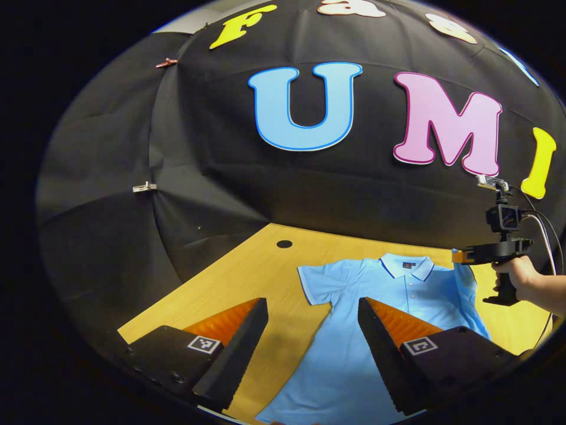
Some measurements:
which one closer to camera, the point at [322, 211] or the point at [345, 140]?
Going with the point at [345, 140].
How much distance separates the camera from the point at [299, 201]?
About 24.7 inches.
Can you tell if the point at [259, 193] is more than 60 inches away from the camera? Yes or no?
No.
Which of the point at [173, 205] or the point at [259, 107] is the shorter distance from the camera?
Looks like the point at [259, 107].
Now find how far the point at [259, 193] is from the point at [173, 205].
approx 14.2 inches
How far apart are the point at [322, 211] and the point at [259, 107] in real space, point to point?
roughly 16.8 inches
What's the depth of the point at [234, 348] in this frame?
The camera is 2.9 inches from the point at [234, 348].
